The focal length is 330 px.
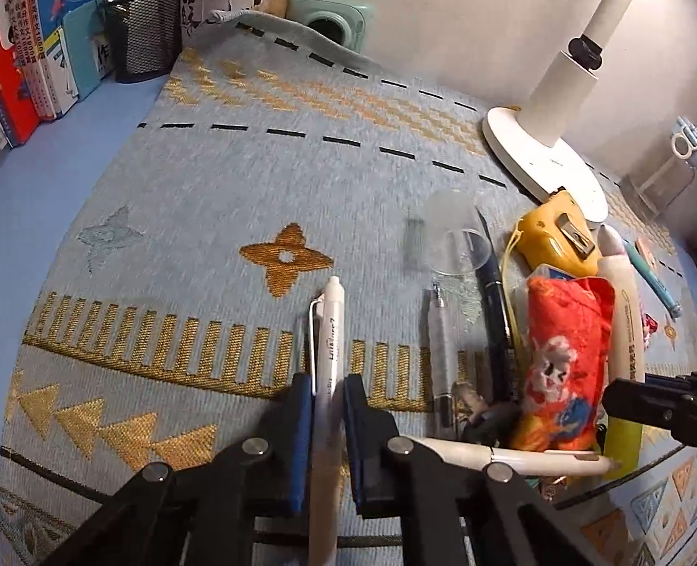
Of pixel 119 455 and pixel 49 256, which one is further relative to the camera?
pixel 49 256

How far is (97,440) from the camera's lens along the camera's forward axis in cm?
9.3

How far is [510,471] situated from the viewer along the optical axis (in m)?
0.064

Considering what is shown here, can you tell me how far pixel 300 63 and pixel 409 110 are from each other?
108 mm

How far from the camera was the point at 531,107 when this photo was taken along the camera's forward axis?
25.6 centimetres

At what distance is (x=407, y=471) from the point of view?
6.7cm

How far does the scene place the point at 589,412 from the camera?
0.112 meters

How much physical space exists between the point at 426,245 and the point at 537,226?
0.247 feet

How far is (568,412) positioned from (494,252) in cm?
10.2

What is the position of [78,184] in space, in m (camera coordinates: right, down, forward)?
(-0.174, -0.068, 0.151)

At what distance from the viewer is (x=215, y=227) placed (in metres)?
0.156

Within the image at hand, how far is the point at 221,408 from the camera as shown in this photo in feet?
0.378

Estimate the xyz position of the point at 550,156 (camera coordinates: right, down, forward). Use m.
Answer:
(0.202, -0.127, 0.261)

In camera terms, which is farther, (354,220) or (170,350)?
(354,220)

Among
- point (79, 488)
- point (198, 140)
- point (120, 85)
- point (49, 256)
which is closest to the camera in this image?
point (79, 488)

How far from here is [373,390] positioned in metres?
0.133

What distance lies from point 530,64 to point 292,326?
371mm

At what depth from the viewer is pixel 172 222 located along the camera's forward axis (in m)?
0.152

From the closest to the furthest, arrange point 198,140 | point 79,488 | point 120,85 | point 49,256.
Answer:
1. point 79,488
2. point 49,256
3. point 198,140
4. point 120,85

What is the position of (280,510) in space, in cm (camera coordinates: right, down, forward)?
(-1.5, 5.2, 6.0)

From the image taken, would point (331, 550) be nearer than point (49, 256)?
Yes

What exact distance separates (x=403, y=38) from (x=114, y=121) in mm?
281

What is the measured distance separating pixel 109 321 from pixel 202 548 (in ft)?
0.391
